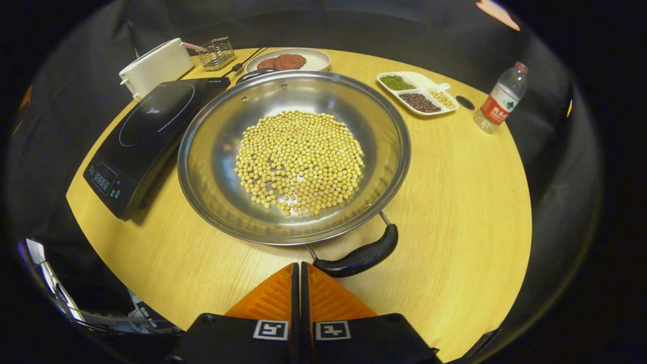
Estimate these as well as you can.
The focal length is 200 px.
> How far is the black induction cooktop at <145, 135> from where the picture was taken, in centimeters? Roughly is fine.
23 cm
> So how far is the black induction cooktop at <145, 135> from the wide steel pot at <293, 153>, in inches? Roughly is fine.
11 in
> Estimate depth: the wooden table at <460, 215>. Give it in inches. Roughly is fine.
9 in
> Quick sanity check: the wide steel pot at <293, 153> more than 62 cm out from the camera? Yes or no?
no
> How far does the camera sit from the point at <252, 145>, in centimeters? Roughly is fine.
25 cm
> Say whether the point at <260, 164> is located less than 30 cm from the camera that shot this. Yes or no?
yes
